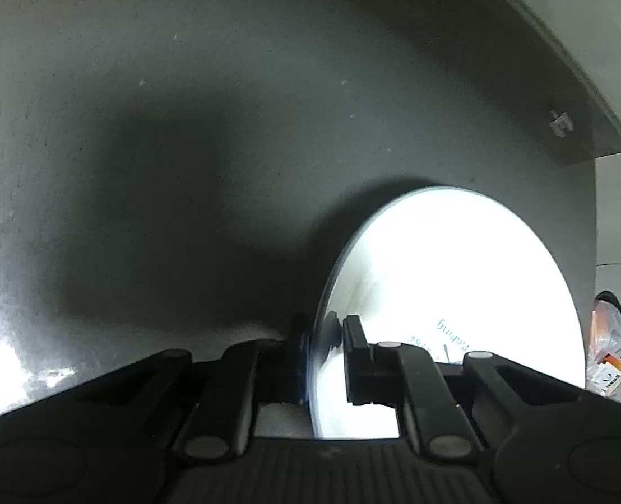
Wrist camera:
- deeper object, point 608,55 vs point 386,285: Point 608,55.
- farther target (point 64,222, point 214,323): Point 214,323.
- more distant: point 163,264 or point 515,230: Point 515,230.
